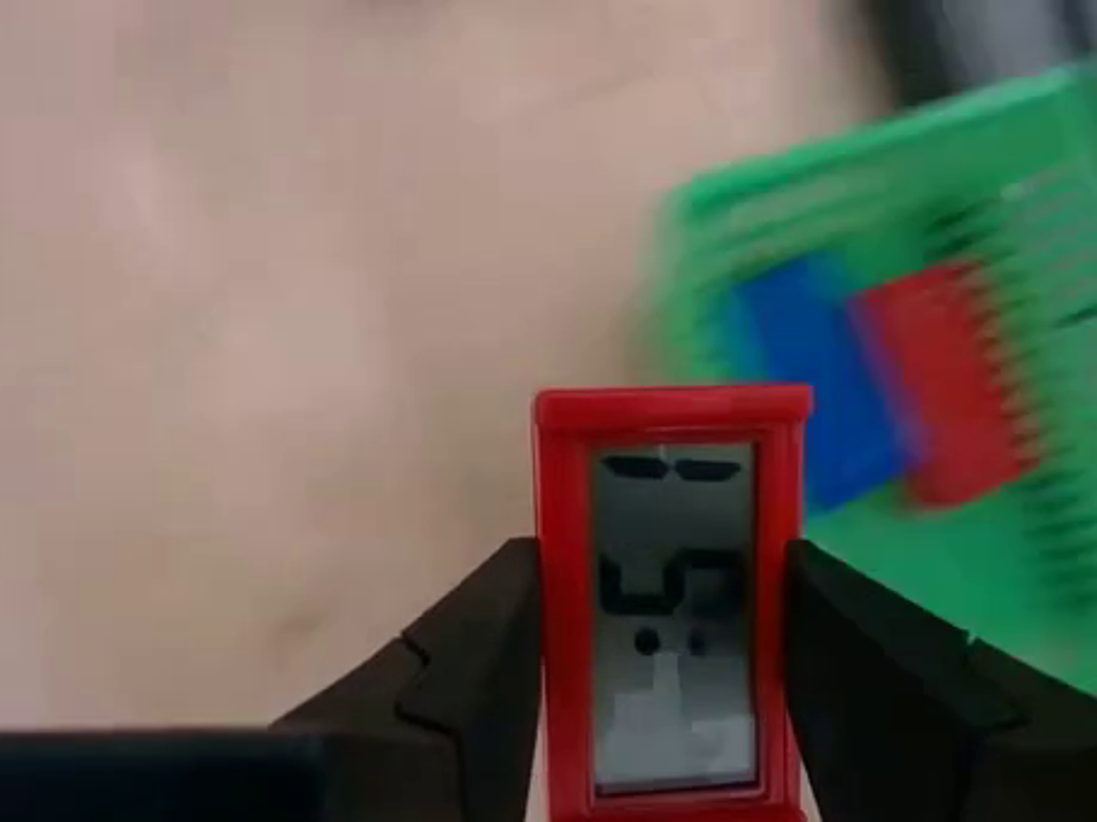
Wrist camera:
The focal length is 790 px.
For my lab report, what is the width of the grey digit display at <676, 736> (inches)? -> Around 0.8 in across.
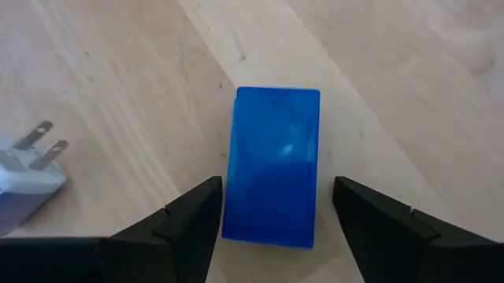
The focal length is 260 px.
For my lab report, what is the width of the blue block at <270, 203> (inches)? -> Around 1.2 in across.
